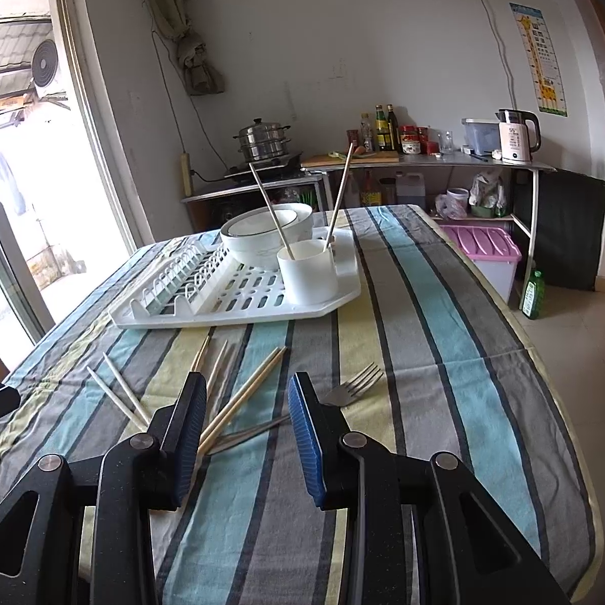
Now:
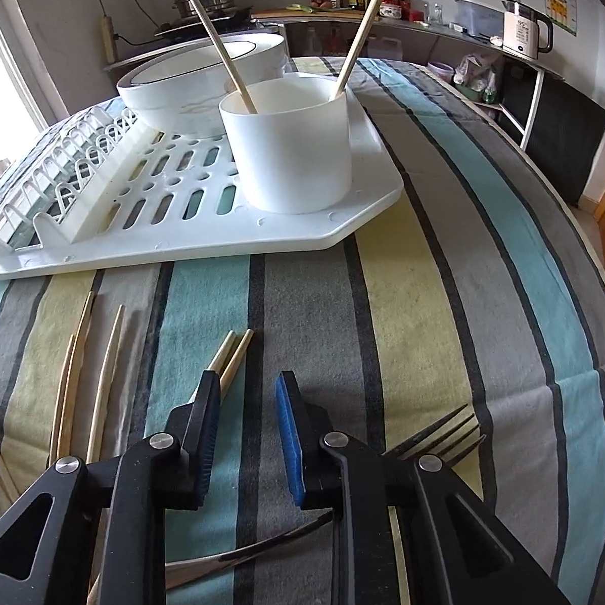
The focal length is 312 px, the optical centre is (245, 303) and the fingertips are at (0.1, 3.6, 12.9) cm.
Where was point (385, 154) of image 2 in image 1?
[358, 275]
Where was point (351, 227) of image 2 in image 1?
[331, 307]
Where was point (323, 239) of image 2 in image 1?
[317, 312]
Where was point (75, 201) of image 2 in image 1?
[194, 295]
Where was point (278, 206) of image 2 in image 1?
[301, 302]
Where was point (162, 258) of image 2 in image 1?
[246, 321]
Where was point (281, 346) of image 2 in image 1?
[298, 353]
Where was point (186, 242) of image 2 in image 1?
[257, 314]
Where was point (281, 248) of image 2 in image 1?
[300, 317]
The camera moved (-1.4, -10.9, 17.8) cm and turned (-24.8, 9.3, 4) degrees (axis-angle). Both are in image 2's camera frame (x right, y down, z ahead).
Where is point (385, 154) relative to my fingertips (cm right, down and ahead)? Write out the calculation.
In image 1: (358, 275)
Lens distortion: too large to triangulate
Estimated depth ≈ 16.8 cm
Right of the camera ≈ 9.0 cm
Down from the camera ≈ -9.5 cm
Offset = (right, down, depth) - fingertips = (9.0, -9.5, 16.8) - (0.1, 3.6, 12.9) = (8.9, -13.1, 3.9) cm
Is that point where the fingertips would close? no
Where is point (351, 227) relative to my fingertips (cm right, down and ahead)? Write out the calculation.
In image 1: (331, 307)
Lens distortion: small
With the camera's turn undone = (331, 307) rotated by (24.8, -9.3, -4) degrees = (278, 161)
Parallax in x = 278 - 351 = -73 px
Pixels from centre = 278 - 245 = 33 px
Depth = (focal length × move right - pixels from centre × move ahead) / parallax = (312 × (-1.4) - 33 × 17.8) / (-73) = (-436.8 - 587.4) / (-73) = -1024.2 / (-73) = 14.0 cm
Right of the camera ≈ 5.1 cm
Down from the camera ≈ -3.7 cm
Offset = (right, down, depth) - fingertips = (5.1, -3.7, 14.0) - (0.1, 3.6, 12.9) = (5.0, -7.3, 1.1) cm
Is that point where the fingertips would close? no
